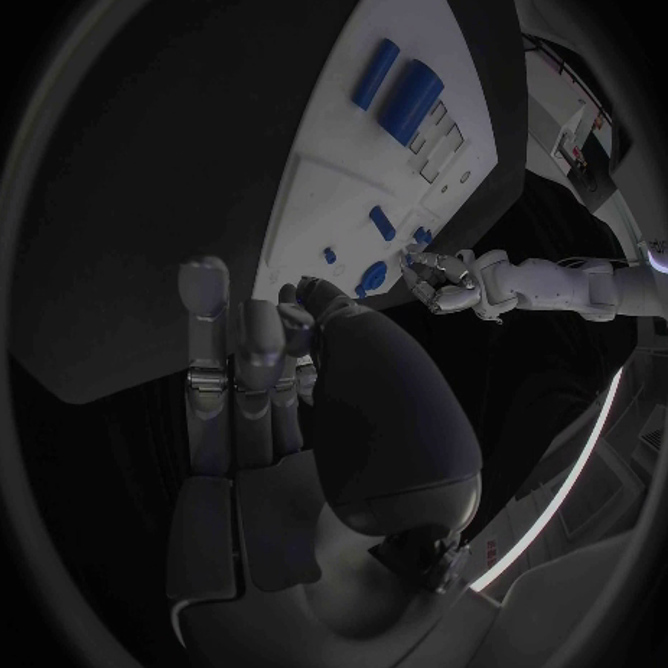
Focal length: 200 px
Q1. Looking from the camera, how much further away is the spot at (456, 137) than the spot at (310, 159)?
A1. 2.4 centimetres

Q2. What's the z-distance of the spot at (484, 196) from the camera?
A2. 35.6 centimetres

Q3. what depth is the spot at (192, 201) at
A3. 11.8 centimetres

Q4. the depth at the spot at (338, 195)?
A4. 17.8 centimetres

Q5. How far does the spot at (440, 160) lie from the point of view of this shot?
A5. 18.7 centimetres

Q6. i need the depth for the spot at (445, 156)
A6. 18.2 centimetres

